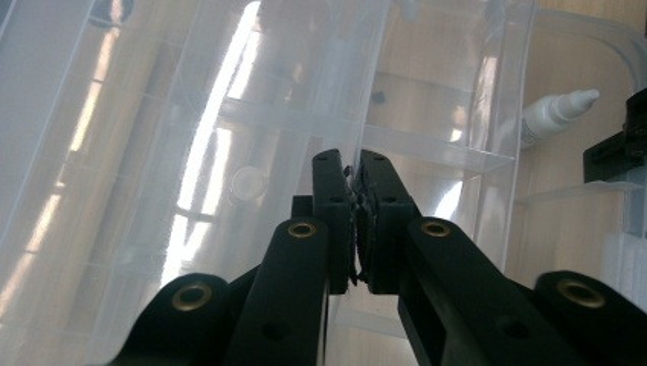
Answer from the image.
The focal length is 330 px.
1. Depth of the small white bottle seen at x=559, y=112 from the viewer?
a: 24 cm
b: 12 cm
a
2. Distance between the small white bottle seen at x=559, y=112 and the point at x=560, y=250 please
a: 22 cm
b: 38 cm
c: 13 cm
c
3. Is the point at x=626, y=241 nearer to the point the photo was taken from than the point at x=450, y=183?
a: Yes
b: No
a
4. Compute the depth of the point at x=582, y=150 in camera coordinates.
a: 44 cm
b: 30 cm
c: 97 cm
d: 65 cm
b
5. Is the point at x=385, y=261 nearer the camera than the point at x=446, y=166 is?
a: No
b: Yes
b
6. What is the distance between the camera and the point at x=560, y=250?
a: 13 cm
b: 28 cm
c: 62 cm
b
